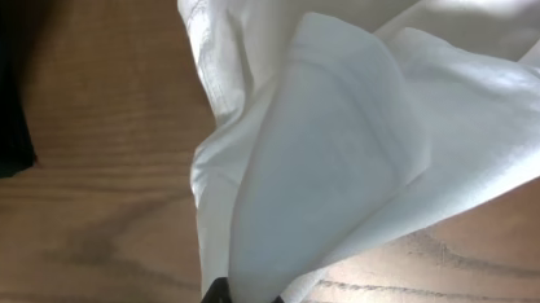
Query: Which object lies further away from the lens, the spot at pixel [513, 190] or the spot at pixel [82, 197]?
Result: The spot at pixel [82, 197]
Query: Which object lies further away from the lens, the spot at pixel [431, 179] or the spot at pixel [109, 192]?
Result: The spot at pixel [109, 192]
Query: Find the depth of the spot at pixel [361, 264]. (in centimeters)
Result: 25.6 cm
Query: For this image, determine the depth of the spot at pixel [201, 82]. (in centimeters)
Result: 25.3 cm
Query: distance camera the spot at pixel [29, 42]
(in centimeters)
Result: 26.4 cm
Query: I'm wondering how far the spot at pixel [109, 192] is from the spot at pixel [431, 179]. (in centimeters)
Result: 19.6 cm
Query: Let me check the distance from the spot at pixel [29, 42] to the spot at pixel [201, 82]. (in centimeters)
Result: 12.0 cm
